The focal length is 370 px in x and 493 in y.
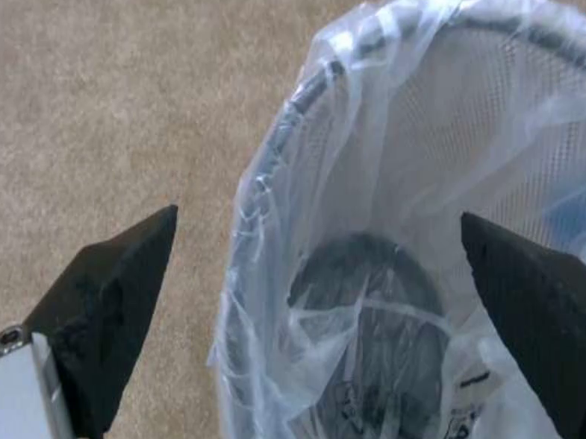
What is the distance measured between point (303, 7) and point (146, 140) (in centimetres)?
25.4

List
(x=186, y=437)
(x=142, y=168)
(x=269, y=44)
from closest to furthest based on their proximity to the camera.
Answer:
(x=186, y=437) → (x=142, y=168) → (x=269, y=44)

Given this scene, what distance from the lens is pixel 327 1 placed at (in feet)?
1.687

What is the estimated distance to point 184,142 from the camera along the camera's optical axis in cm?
46.2

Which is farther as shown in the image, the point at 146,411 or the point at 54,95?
the point at 54,95

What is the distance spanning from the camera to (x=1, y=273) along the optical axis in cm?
42.0

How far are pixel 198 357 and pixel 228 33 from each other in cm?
32.1

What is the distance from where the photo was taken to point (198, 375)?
1.322 feet

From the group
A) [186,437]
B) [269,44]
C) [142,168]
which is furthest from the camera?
[269,44]

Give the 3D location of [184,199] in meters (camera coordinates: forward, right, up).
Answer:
(0.447, -0.134, 0.019)

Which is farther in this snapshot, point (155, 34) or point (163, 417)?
point (155, 34)

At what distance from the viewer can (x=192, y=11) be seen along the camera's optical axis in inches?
19.87

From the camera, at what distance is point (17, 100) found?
466 mm

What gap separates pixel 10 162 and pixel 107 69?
5.80 inches

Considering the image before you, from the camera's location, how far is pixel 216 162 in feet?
1.504

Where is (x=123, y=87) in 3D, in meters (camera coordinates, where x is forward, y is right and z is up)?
(0.476, -0.223, 0.130)

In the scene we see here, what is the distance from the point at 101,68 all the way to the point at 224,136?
0.598ft

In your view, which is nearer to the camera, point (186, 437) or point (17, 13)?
point (186, 437)

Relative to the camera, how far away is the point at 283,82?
1.596ft

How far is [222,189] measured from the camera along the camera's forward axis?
1.479 ft

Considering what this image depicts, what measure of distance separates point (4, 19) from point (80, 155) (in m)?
0.194

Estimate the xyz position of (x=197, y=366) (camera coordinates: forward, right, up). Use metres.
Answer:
(0.405, -0.107, -0.124)

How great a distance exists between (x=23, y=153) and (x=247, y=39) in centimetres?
30.6
